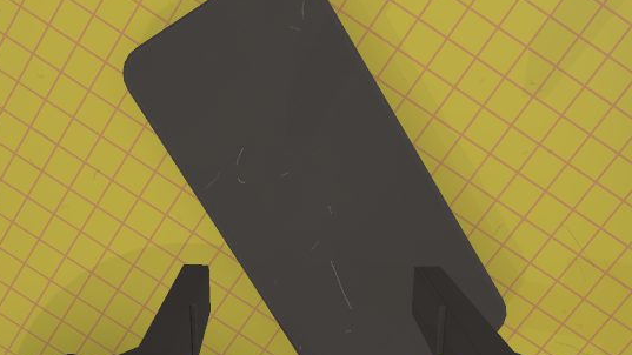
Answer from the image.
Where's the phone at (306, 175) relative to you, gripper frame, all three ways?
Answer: It needs 0.000 metres to the left, 0.030 metres up and 0.028 metres forward.
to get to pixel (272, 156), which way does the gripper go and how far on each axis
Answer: Move 0.013 metres to the left, 0.036 metres up and 0.029 metres forward.
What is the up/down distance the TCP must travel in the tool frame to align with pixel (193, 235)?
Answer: That's 0.004 metres up, gripper frame.
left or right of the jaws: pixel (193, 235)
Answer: I'm going with left.
